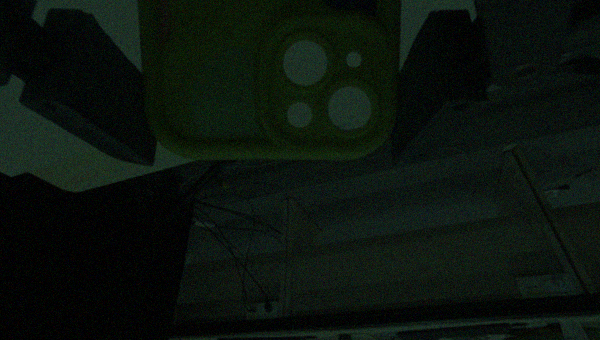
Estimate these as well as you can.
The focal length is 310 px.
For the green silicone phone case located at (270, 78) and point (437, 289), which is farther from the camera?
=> Point (437, 289).
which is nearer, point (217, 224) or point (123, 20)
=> Point (123, 20).
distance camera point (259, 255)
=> 1.69 m.
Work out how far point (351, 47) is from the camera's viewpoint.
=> 0.08 m.
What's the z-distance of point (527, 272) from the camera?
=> 1.18 m.
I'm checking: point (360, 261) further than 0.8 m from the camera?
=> Yes.
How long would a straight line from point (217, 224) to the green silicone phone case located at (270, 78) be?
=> 2.10 m.
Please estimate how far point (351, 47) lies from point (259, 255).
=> 1.70 m.
